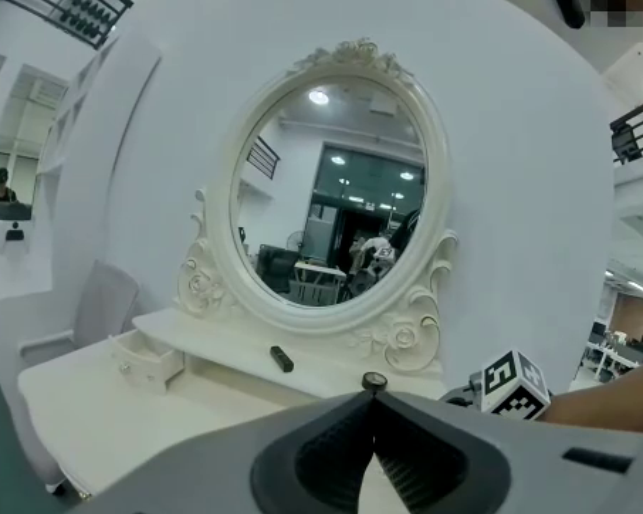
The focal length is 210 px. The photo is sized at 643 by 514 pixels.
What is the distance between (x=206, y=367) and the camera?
0.44 meters

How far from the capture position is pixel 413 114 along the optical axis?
0.41m

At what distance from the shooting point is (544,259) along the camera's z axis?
348 mm

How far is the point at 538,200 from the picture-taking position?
0.36 meters

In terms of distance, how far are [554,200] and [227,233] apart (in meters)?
0.82

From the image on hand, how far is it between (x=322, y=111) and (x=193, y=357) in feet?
2.17

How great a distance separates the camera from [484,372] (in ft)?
0.68

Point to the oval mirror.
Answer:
[335, 206]

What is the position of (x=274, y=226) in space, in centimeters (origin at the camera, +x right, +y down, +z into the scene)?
(-11.9, -7.8, 55.4)

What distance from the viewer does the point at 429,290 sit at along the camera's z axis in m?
0.39

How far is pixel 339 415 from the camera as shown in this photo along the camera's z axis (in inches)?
2.84

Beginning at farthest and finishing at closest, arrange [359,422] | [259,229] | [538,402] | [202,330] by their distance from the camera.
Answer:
[259,229] > [202,330] > [538,402] > [359,422]

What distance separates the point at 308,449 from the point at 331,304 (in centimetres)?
41.1

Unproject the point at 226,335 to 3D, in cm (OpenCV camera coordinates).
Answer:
(-22.7, 17.6, 47.2)

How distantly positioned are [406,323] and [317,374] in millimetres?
210

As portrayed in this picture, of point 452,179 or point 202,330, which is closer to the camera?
point 452,179

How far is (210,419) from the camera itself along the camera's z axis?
12.30 inches

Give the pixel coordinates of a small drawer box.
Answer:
(145, 354)
